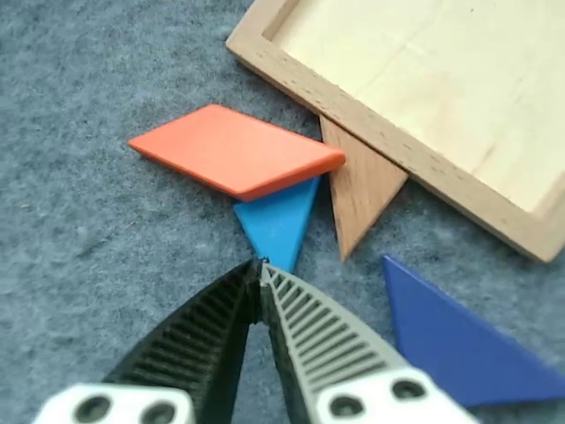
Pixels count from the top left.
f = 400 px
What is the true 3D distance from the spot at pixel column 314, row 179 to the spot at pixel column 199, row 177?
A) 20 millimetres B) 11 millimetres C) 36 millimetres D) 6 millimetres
C
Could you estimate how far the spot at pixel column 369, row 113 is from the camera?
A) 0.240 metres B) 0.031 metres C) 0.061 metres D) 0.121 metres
D
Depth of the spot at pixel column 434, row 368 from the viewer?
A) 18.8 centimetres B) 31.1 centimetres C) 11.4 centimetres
C
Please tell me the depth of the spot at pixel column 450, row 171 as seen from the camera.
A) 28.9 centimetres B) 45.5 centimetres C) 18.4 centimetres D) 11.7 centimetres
D
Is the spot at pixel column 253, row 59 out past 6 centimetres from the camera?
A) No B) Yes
B
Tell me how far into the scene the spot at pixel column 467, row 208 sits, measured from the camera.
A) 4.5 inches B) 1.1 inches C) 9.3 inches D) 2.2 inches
A
